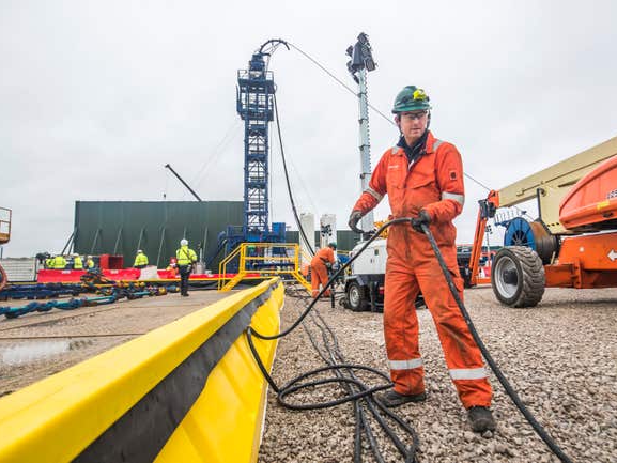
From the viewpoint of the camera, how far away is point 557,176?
6.21 meters

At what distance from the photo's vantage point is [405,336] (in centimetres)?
211

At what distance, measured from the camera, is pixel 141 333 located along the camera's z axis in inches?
134

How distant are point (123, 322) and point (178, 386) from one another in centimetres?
399

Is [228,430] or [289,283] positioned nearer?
[228,430]

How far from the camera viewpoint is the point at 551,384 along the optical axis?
6.97 feet

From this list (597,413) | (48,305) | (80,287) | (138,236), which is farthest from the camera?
(138,236)

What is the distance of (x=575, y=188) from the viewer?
15.0 feet

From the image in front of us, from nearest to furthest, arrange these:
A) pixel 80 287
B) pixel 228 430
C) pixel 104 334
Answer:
1. pixel 228 430
2. pixel 104 334
3. pixel 80 287

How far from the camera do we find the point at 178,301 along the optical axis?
8.12 m

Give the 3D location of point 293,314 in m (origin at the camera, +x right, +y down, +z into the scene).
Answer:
(-0.26, 1.48, 6.05)

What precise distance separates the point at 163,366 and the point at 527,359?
2.82 metres

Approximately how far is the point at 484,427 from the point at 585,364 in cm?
140

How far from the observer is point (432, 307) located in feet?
6.50

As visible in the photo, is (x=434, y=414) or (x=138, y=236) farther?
(x=138, y=236)

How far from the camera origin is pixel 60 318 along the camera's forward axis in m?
5.10

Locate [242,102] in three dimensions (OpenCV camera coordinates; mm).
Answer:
(-3990, -7836, 20712)

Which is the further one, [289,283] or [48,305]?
[289,283]

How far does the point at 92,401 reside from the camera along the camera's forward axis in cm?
51

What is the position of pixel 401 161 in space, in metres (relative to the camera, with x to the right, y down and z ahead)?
(0.65, -0.48, 2.35)

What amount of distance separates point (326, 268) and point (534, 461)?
6.75 m

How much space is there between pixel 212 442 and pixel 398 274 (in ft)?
5.03

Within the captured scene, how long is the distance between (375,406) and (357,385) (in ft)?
0.79
